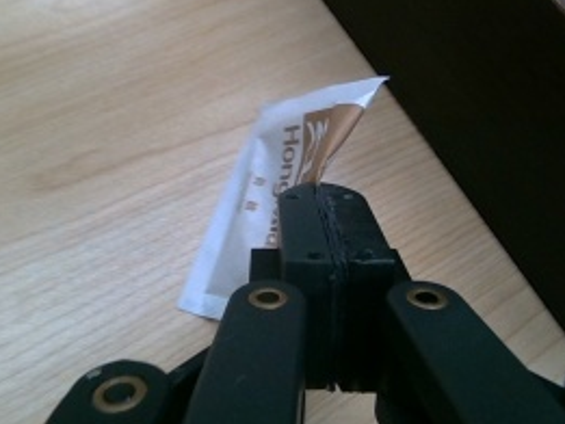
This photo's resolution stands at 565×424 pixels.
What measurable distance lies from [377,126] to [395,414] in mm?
105

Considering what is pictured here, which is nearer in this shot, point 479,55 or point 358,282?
point 358,282

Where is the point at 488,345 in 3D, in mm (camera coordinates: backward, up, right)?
(-62, -17, 27)

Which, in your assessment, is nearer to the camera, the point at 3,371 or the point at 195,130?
the point at 3,371

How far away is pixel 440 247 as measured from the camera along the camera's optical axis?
148 millimetres

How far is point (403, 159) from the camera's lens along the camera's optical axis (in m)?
0.16

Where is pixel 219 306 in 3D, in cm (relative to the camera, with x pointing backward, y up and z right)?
(-12.6, -2.5, -1.7)

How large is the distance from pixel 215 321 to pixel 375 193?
6.4 cm

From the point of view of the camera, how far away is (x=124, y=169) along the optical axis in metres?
0.14

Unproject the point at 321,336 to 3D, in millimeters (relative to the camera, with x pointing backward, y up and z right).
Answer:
(-81, -21, 7)

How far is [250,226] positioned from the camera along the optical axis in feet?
0.40

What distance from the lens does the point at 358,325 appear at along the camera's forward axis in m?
0.08

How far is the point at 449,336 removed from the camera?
0.210 ft

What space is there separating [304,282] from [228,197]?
5.8cm

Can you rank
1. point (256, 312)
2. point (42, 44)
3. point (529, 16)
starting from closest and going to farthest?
1. point (256, 312)
2. point (529, 16)
3. point (42, 44)

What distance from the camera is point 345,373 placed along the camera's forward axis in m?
0.08

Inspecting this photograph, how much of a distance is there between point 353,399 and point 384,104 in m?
0.10

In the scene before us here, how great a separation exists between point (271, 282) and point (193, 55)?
103 millimetres

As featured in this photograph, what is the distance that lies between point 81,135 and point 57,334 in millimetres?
56

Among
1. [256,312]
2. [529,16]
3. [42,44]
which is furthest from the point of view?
[42,44]

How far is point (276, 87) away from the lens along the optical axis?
15.6 cm

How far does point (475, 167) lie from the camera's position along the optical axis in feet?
0.48

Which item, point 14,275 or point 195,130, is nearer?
point 14,275
